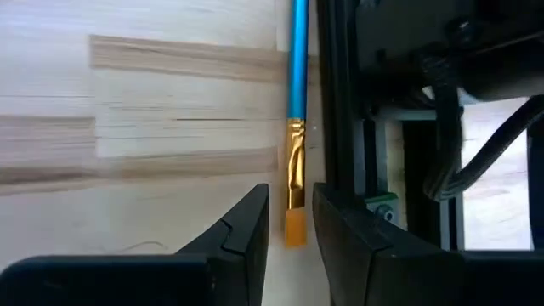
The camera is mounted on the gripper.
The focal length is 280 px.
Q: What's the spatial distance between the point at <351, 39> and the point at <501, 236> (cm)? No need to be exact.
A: 19 cm
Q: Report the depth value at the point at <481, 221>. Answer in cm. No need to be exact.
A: 18 cm
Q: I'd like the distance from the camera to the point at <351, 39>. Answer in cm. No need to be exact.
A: 10 cm
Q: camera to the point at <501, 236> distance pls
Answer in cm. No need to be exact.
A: 19 cm
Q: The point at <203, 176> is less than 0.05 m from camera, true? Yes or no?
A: no
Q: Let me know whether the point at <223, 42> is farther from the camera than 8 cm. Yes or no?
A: yes
